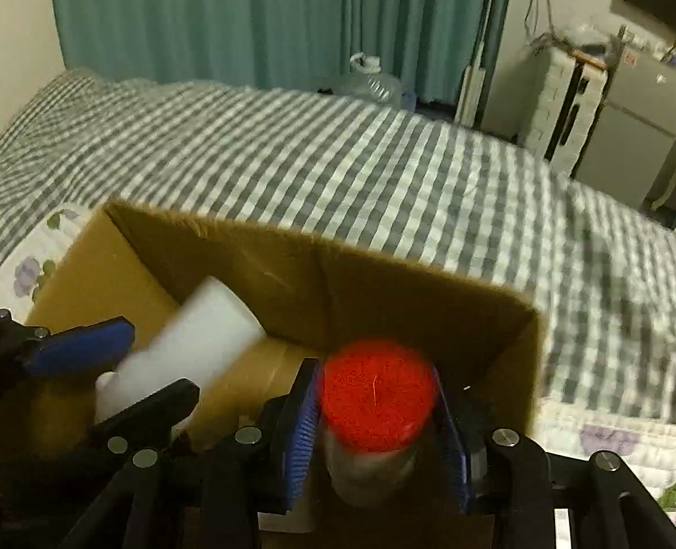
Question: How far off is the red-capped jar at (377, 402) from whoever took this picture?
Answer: 9.7 centimetres.

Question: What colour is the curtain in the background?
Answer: Teal green

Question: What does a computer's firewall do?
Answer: It monitors network traffic and blocks connections that its rules do not allow.

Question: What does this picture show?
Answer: Black and blue grippers are working over an open cardboard box on a bed, with one holding a container with a red top and a white cylindrical object nearby.

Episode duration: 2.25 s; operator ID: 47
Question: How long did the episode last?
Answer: The episode lasted 2.25 seconds.

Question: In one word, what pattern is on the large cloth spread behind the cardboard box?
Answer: Checked

